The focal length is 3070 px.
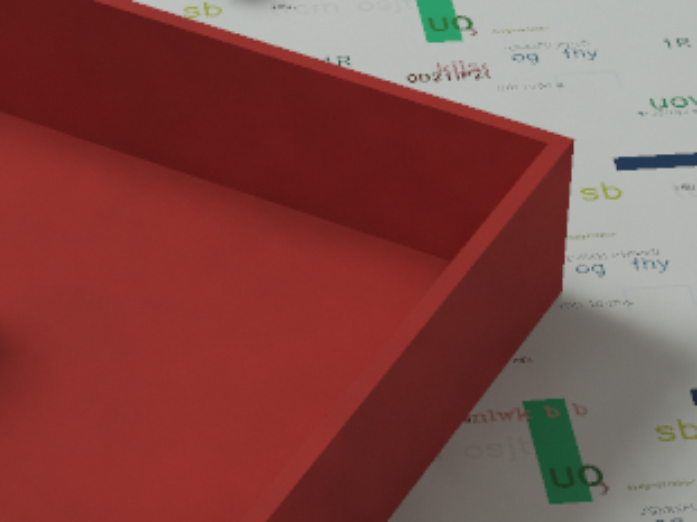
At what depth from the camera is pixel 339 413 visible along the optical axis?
1049 millimetres

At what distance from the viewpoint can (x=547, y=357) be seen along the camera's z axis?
1.192 meters

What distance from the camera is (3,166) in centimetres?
127.9

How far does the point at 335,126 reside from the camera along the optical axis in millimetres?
1224

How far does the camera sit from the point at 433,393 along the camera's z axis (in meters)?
1.120
